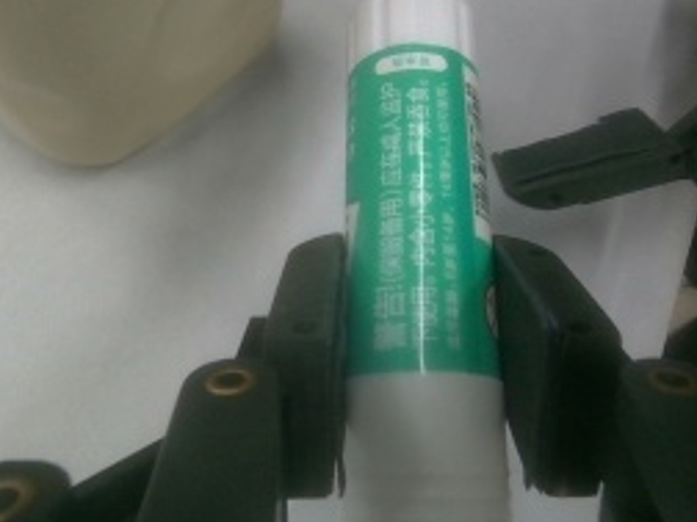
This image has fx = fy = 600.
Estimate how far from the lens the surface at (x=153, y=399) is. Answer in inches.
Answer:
Roughly 5.6 in from the viewpoint.
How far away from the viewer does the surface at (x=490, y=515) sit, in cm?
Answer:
Estimated at 7.7 cm.
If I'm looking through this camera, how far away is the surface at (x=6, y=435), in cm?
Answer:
It's 13.4 cm away.
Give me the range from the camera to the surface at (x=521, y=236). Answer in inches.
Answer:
6.9 in or so.
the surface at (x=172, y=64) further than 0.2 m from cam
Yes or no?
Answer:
no
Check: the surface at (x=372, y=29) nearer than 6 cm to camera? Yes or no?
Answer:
no
